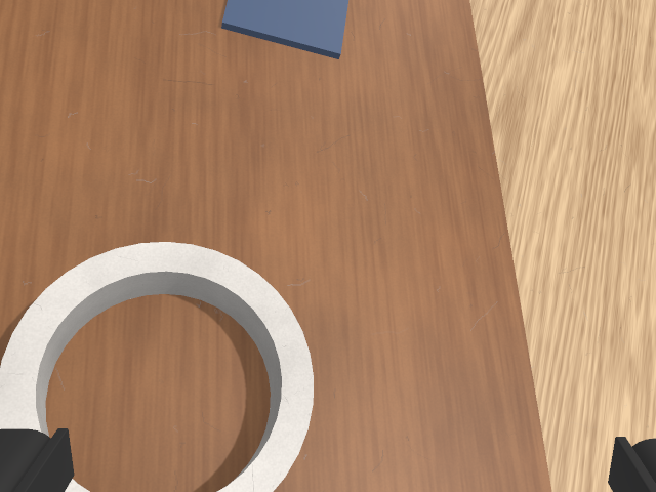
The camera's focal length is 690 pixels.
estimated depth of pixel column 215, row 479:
24 cm.
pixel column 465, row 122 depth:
33 cm.
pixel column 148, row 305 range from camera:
26 cm.
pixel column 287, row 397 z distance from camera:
23 cm.
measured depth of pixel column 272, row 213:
28 cm.
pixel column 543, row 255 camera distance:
31 cm.
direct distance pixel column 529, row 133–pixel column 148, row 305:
20 cm.
